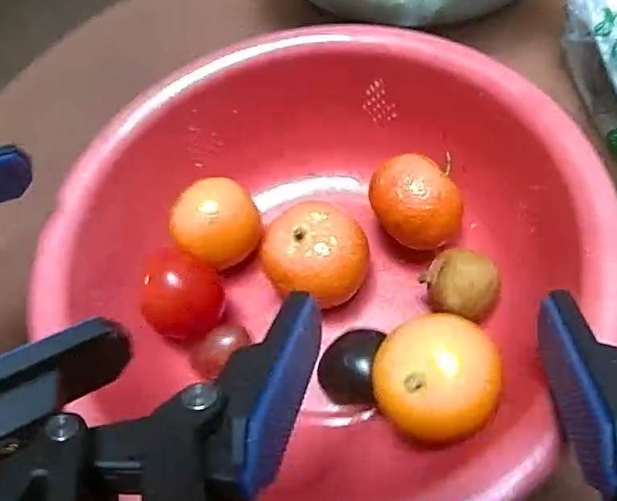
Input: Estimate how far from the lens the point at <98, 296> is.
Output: 16.9 centimeters.
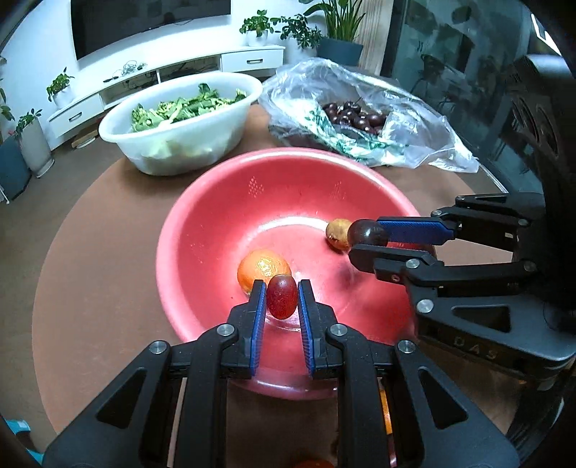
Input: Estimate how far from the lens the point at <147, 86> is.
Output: 125.3 centimeters.
